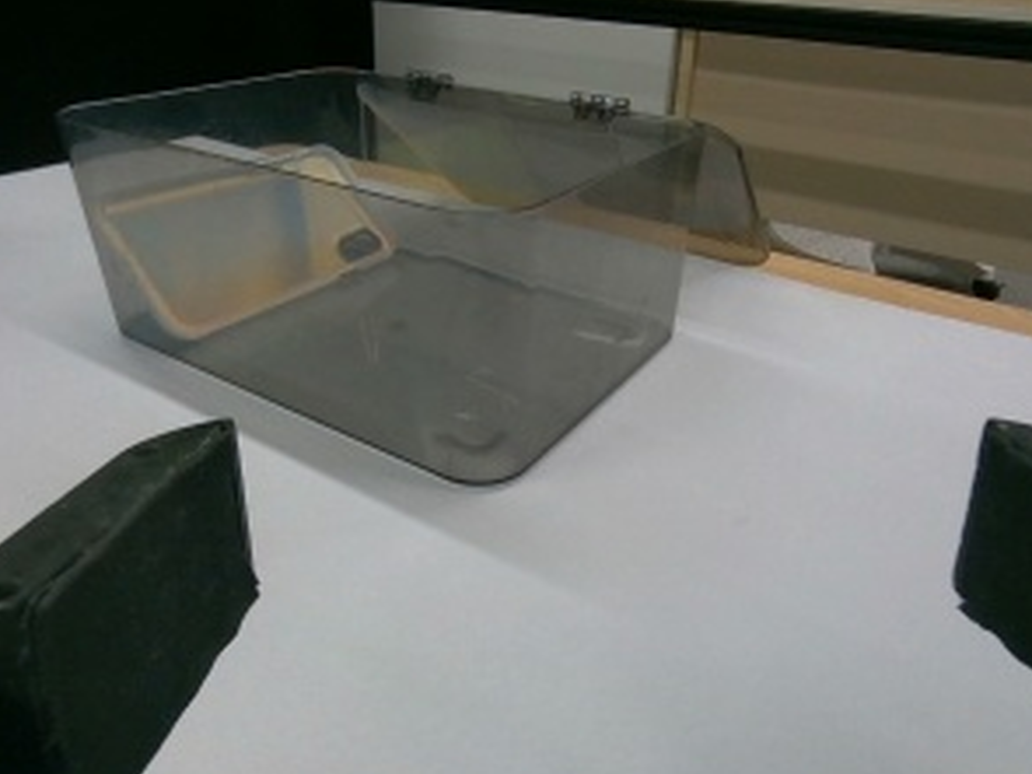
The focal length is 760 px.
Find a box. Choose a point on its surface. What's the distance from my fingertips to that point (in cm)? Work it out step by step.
Where the fingertips would meet: at (593, 456), depth ≈ 11.2 cm
Box: at (390, 243), depth ≈ 23.1 cm
Ahead = object depth - fingertip depth = 23.1 - 11.2 = 11.9 cm
Right of the fingertips ≈ -5.2 cm
Down from the fingertips ≈ -5.6 cm
Distance = √(ahead² + right² + down²) = √(11.9² + (-5.2)² + (-5.6)²) = 14.1 cm
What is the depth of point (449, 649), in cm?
20.5
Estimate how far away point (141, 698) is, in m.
0.071
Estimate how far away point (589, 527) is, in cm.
25.0
